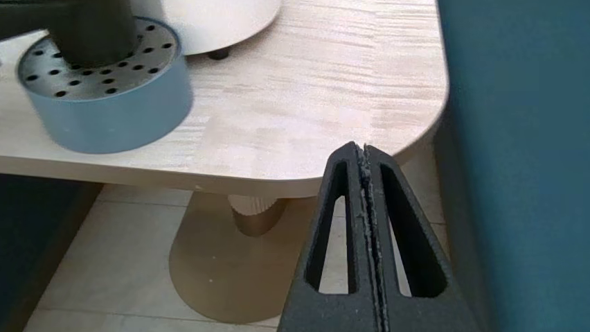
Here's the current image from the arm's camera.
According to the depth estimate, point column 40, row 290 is 41.1in from the camera.
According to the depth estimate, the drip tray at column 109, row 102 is 12.3in from the camera.
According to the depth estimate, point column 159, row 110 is 13.5in from the camera.
